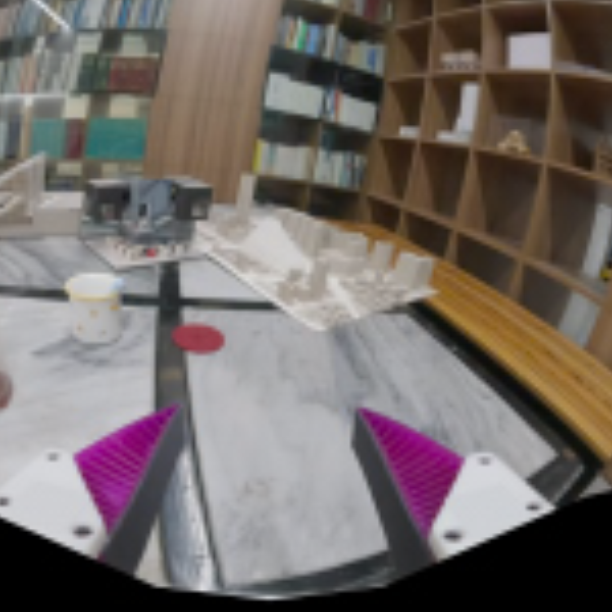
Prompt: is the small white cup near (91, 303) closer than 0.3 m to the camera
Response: No.

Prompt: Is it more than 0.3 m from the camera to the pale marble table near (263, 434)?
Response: Yes.

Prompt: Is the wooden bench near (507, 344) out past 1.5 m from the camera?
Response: No.

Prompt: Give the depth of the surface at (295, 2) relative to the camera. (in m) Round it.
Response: ~1.95 m.

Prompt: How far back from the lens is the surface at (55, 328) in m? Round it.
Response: ~0.50 m.

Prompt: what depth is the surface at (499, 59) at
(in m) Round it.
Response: ~1.47 m.

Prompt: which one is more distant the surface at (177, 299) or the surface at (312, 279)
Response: The surface at (312, 279).

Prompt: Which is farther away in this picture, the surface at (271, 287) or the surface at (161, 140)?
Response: The surface at (161, 140).

